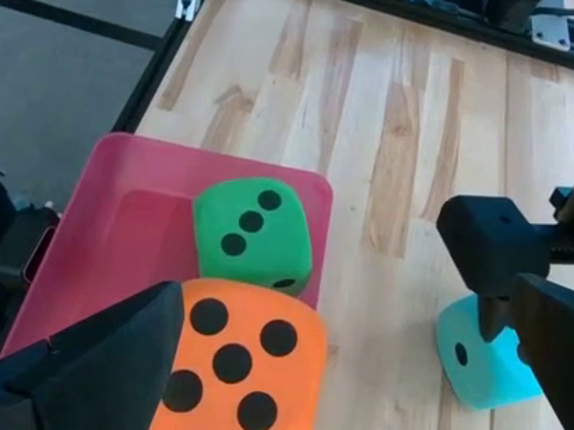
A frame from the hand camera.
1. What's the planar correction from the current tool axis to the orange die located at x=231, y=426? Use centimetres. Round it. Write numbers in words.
Four centimetres left, nine centimetres down
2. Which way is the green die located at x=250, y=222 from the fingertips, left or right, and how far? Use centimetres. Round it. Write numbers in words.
Five centimetres left
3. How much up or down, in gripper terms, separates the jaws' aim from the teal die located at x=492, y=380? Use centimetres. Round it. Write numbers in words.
Fifteen centimetres down
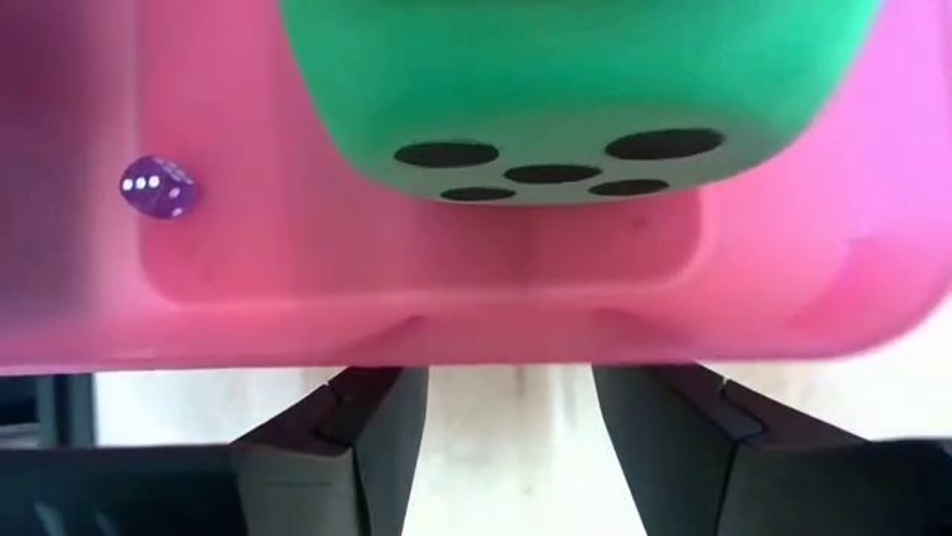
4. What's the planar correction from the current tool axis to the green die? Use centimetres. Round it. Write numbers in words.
One centimetre left, five centimetres up
